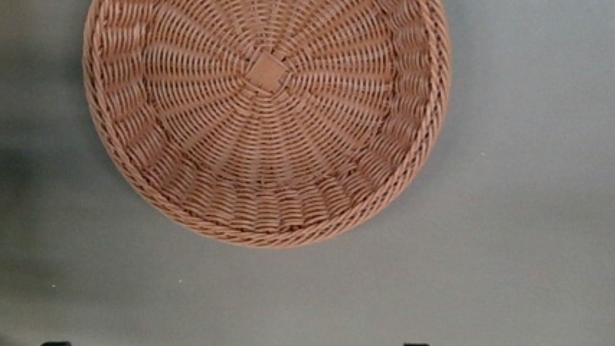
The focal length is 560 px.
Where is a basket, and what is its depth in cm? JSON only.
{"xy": [268, 58], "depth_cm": 48.1}
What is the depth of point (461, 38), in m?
0.48
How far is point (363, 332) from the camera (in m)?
0.58
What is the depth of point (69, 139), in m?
0.53
